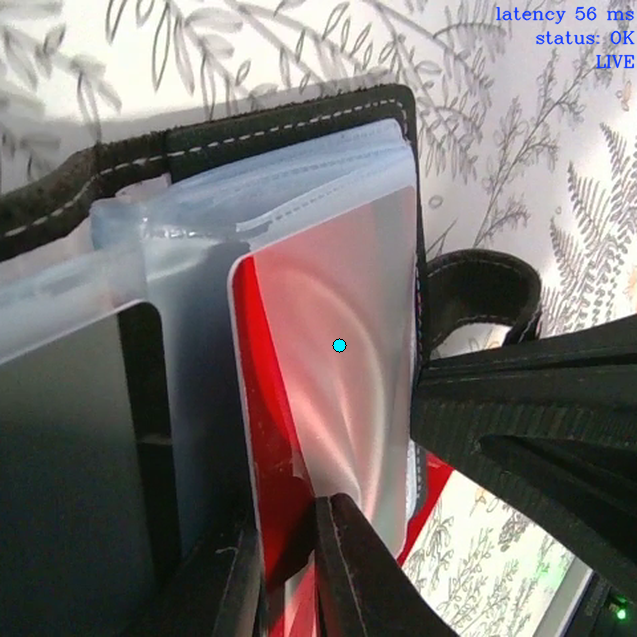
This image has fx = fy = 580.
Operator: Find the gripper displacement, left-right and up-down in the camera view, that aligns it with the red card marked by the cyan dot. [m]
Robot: Right: 0.008m and up: 0.026m
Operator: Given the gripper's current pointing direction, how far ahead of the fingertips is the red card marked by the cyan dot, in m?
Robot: 0.014m
